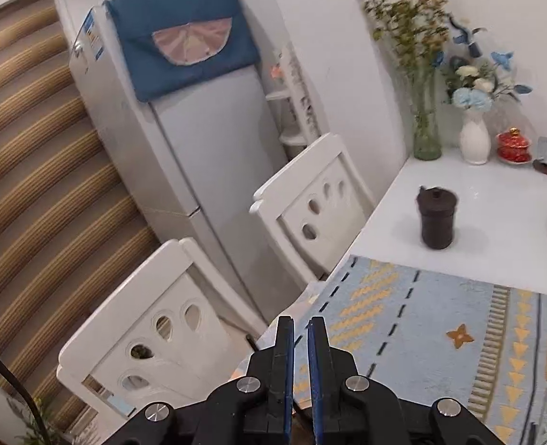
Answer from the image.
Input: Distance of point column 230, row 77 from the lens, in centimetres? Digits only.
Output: 101.0
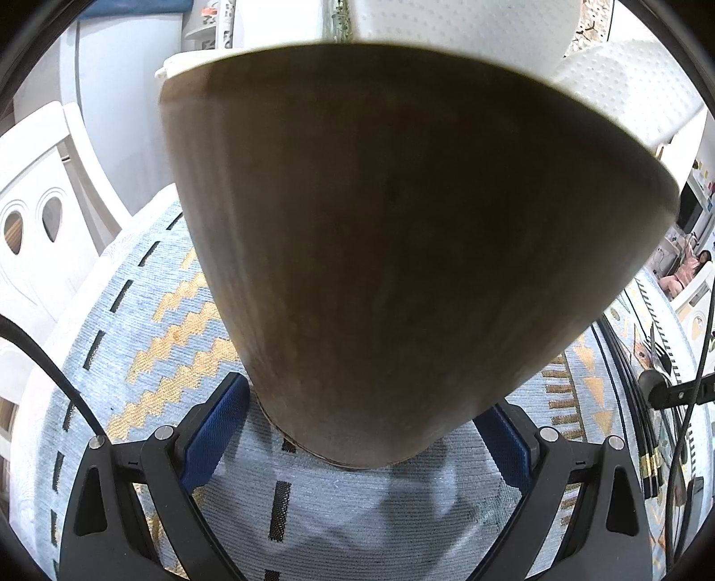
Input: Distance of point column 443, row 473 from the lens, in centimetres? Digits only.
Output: 12.0
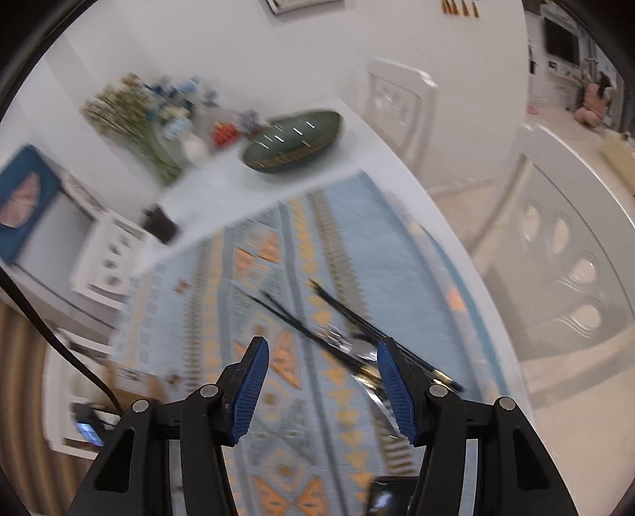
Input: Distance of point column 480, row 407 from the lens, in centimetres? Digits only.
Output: 6.4
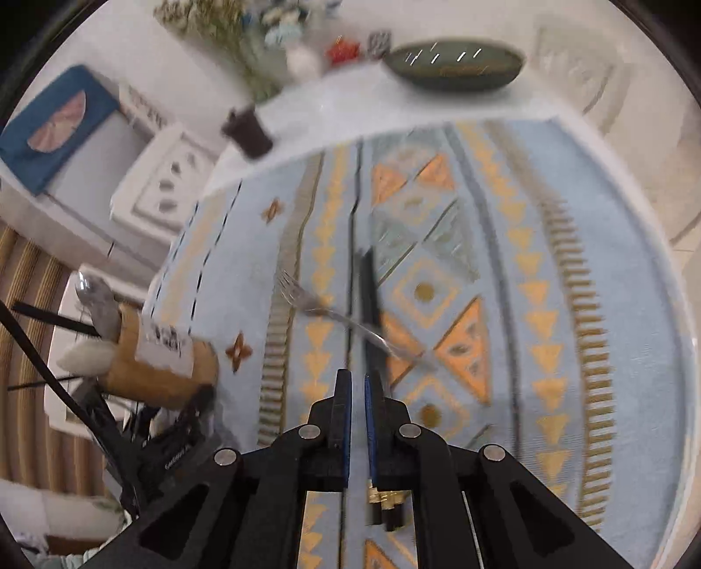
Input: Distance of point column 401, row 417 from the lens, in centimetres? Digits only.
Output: 8.9
